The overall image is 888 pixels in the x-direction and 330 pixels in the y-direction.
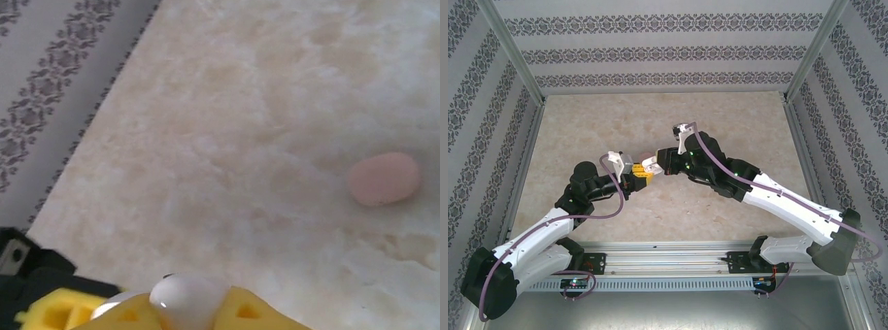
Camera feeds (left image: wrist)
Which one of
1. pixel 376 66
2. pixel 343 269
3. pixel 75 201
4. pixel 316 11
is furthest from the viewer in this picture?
pixel 75 201

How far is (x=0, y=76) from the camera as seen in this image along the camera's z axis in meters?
0.609

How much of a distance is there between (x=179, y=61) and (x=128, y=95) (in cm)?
10.4

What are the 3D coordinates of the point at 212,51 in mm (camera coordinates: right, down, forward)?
(-13, -169, 604)

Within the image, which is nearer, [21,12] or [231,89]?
[231,89]

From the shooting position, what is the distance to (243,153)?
1.595ft

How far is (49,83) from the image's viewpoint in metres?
0.673

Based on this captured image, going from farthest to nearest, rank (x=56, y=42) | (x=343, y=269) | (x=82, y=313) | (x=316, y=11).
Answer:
(x=56, y=42) > (x=316, y=11) > (x=343, y=269) > (x=82, y=313)

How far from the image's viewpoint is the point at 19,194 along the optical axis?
66.9 cm

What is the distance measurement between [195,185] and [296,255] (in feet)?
0.518

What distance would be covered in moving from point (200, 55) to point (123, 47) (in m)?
0.236

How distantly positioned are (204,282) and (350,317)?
0.307 meters

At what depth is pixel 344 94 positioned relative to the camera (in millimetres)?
454

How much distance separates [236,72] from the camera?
1.821ft

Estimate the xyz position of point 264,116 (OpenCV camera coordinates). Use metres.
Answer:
(0.053, -0.059, 0.497)

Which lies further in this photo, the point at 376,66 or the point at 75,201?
the point at 75,201

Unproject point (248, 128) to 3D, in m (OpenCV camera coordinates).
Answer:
(0.034, -0.045, 0.500)

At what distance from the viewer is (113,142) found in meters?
0.619

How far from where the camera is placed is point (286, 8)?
0.565 metres

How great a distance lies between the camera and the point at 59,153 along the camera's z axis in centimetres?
71.2

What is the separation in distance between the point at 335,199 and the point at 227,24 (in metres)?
0.337

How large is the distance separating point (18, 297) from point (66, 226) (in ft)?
1.515
